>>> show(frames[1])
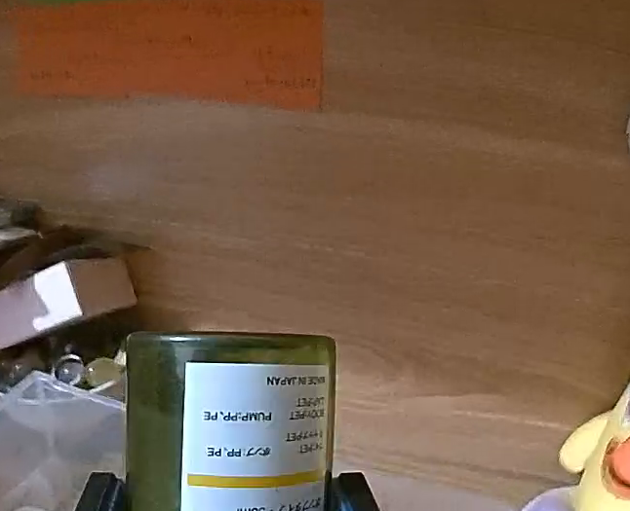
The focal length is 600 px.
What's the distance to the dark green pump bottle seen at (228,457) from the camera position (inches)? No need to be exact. 4 in
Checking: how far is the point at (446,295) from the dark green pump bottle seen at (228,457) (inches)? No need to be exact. 11 in
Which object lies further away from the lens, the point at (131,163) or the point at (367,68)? the point at (131,163)
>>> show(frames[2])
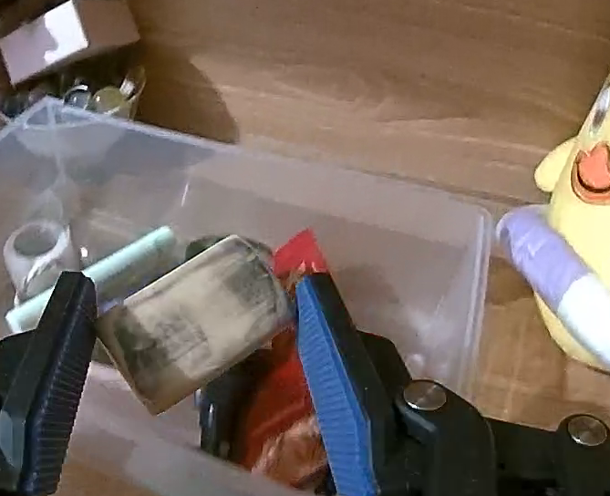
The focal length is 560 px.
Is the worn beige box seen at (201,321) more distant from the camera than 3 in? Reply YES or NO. YES
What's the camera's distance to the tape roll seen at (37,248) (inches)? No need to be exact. 11 in
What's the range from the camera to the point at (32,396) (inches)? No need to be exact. 3 in
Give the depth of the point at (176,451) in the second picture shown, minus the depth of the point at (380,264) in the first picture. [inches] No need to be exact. -7 in
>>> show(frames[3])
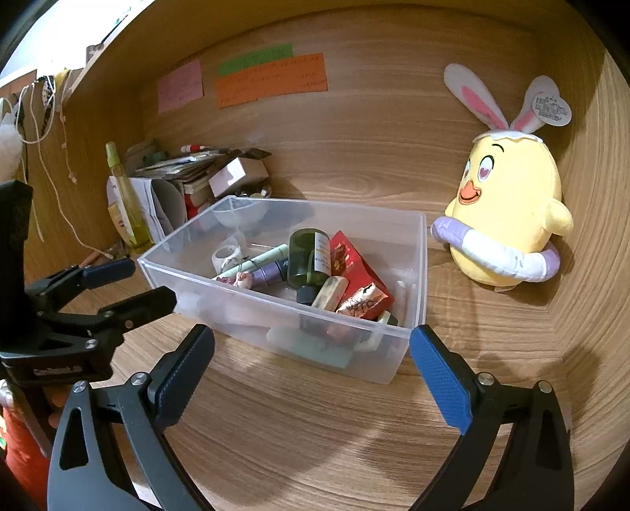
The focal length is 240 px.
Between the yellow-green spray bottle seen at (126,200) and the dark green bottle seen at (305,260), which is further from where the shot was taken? the yellow-green spray bottle
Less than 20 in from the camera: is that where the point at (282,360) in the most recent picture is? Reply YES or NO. YES
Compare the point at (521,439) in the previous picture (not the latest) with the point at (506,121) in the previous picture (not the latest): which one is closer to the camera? the point at (521,439) in the previous picture (not the latest)
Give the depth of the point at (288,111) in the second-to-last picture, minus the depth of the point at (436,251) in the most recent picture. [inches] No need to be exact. 3 in
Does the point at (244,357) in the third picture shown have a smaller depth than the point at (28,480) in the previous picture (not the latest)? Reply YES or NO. NO
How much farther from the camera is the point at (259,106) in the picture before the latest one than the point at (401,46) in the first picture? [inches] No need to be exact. 3 in
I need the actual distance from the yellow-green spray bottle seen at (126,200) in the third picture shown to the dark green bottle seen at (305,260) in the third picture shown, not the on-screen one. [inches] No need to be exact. 14 in
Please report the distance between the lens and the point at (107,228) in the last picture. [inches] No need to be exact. 16 in
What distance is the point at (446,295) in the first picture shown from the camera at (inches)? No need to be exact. 14 in
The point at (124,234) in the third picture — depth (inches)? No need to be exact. 15 in
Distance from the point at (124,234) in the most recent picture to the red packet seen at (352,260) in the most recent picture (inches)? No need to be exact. 17 in
